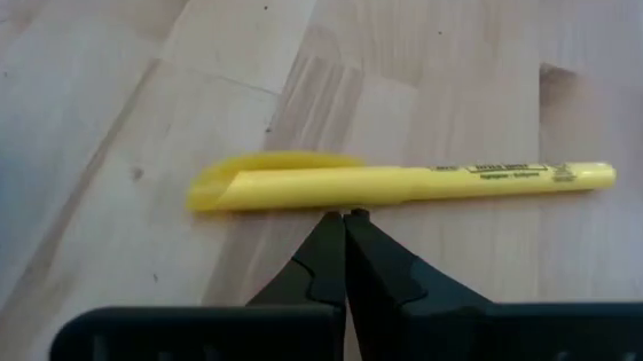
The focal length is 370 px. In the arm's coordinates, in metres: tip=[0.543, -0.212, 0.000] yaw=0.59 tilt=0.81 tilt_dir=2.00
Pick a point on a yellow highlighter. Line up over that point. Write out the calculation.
Yellow highlighter: at (392, 183)
Where the gripper would land: (337, 224)
Offset right in the picture ≈ 0.015 m
Offset up in the picture ≈ 0.009 m
Picture right, in the arm's axes = (cos(yaw), sin(yaw)) = (cos(0.59), sin(0.59)) = (0.831, 0.556)
Picture up, in the arm's axes = (-sin(yaw), cos(yaw)) = (-0.556, 0.831)
Move = offset right × picture right + offset up × picture up = 0.015 × (0.831, 0.556) + 0.009 × (-0.556, 0.831) = (0.007, 0.016) m
Target = tip + move = (0.543, -0.212) + (0.007, 0.016) = (0.550, -0.196) m
Distance to move = √(0.007² + 0.016²) = 0.017 m
Already lined up (within 0.02 m)? 0.017 < 0.02, so yes
